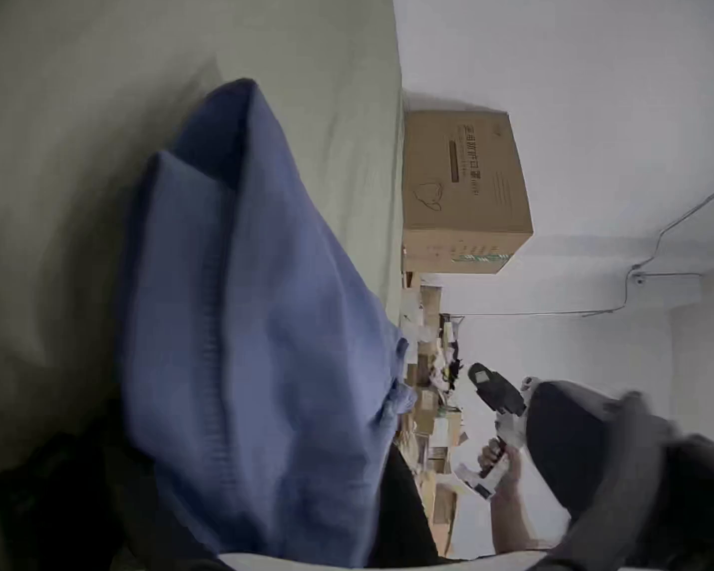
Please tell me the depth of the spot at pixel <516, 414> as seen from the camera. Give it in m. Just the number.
0.397
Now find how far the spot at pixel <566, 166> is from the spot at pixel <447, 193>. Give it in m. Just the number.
0.879
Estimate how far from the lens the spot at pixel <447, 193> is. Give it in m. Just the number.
0.989
